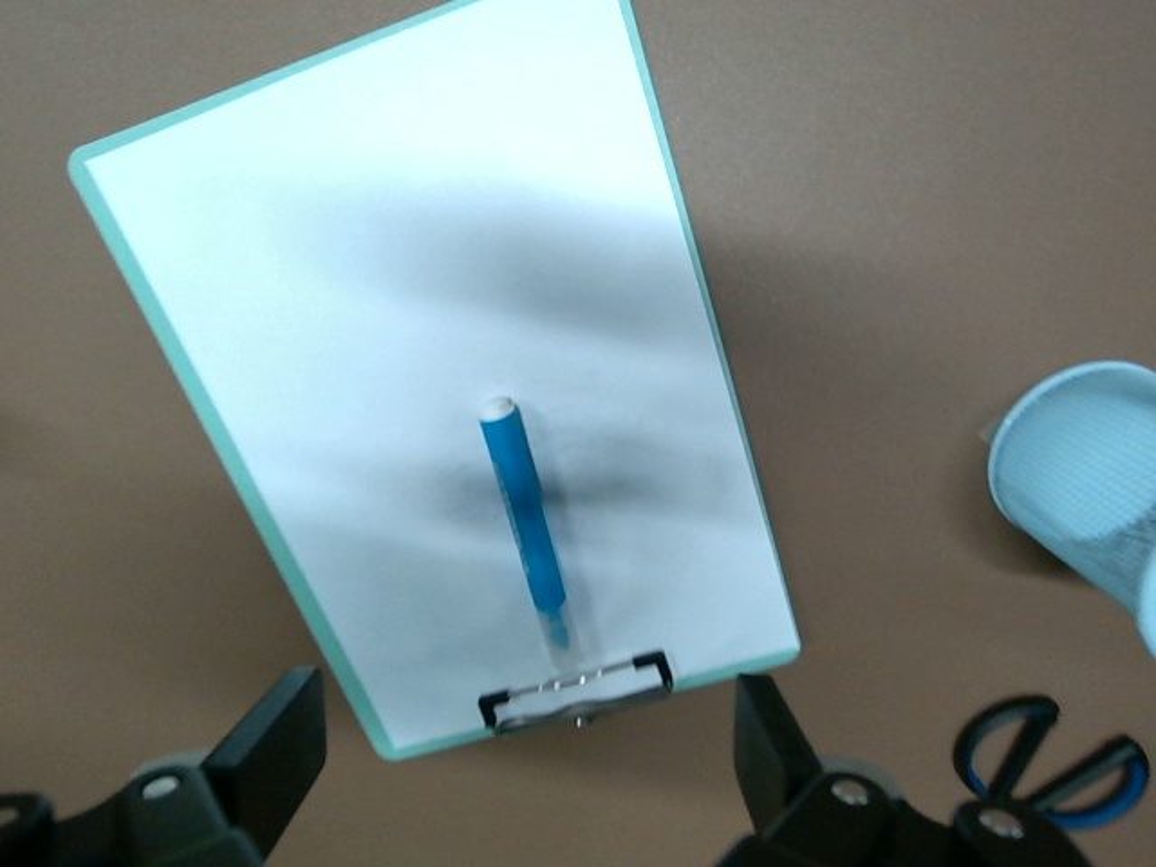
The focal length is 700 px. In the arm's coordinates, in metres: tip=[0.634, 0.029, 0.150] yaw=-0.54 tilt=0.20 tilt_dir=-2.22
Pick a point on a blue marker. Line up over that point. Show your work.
Blue marker: pixel (522, 528)
Spot straight below the gripper: (561, 468)
Offset right in the image ≈ -0.016 m
Offset up in the image ≈ -0.024 m
Image right, in the arm's axes = (cos(yaw), sin(yaw)) = (cos(-0.54), sin(-0.54)) = (0.858, -0.514)
Image up, in the arm's axes = (-sin(yaw), cos(yaw)) = (0.514, 0.858)
Move = offset right · image right + offset up · image up = -0.016 · (0.858, -0.514) + (-0.024) · (0.514, 0.858) = (-0.026, -0.012) m
New position = tip + move = (0.634, 0.029) + (-0.026, -0.012) = (0.608, 0.017) m
Distance to move = √((-0.026)² + (-0.012)²) = 0.029 m
Lined up already (within 0.02 m)? 0.029 ≥ 0.02, so no
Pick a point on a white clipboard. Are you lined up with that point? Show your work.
White clipboard: pixel (360, 270)
Spot straight below the gripper: (561, 468)
Offset right in the image ≈ -0.079 m
Offset up in the image ≈ 0.085 m
Image right, in the arm's axes = (cos(yaw), sin(yaw)) = (cos(-0.54), sin(-0.54)) = (0.858, -0.514)
Image up, in the arm's axes = (-sin(yaw), cos(yaw)) = (0.514, 0.858)
Move = offset right · image right + offset up · image up = -0.079 · (0.858, -0.514) + 0.085 · (0.514, 0.858) = (-0.024, 0.114) m
New position = tip + move = (0.634, 0.029) + (-0.024, 0.114) = (0.610, 0.143) m
Distance to move = √((-0.024)² + 0.114²) = 0.116 m
Lined up (within 0.02 m)? 0.116 ≥ 0.02, so no
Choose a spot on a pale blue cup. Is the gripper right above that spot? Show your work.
Pale blue cup: pixel (1084, 470)
Spot straight below the gripper: (561, 468)
Offset right in the image ≈ 0.207 m
Offset up in the image ≈ 0.009 m
Image right, in the arm's axes = (cos(yaw), sin(yaw)) = (cos(-0.54), sin(-0.54)) = (0.858, -0.514)
Image up, in the arm's axes = (-sin(yaw), cos(yaw)) = (0.514, 0.858)
Move = offset right · image right + offset up · image up = 0.207 · (0.858, -0.514) + 0.009 · (0.514, 0.858) = (0.182, -0.099) m
New position = tip + move = (0.634, 0.029) + (0.182, -0.099) = (0.816, -0.070) m
Distance to move = √(0.182² + (-0.099)²) = 0.207 m
Lined up (within 0.02 m)? 0.207 ≥ 0.02, so no
